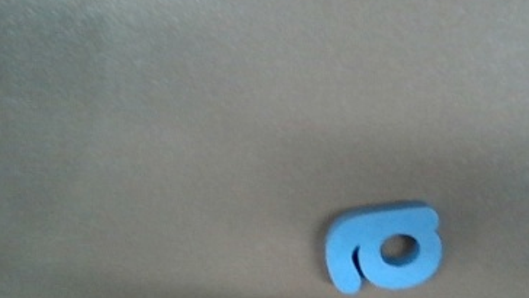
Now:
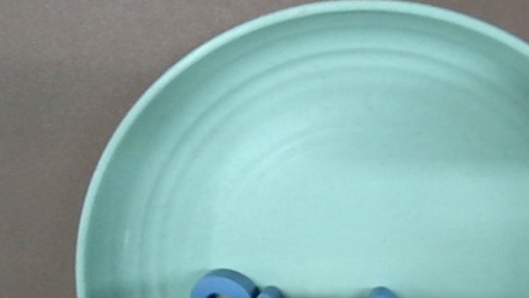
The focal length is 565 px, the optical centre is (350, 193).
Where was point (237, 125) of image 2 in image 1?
out of view
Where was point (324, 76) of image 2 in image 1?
out of view
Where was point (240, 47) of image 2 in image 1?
out of view
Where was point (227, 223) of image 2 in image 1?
out of view
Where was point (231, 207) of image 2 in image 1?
out of view
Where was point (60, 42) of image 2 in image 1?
out of view
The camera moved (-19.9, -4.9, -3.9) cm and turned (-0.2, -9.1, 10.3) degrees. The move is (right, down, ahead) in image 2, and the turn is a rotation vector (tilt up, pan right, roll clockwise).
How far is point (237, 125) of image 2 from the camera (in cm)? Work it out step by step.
Same point in image 1: out of view, so can't triangulate
Depth by eye ≈ 19.8 cm
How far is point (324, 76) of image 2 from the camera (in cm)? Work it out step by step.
Same point in image 1: out of view, so can't triangulate
Depth by eye ≈ 19.1 cm
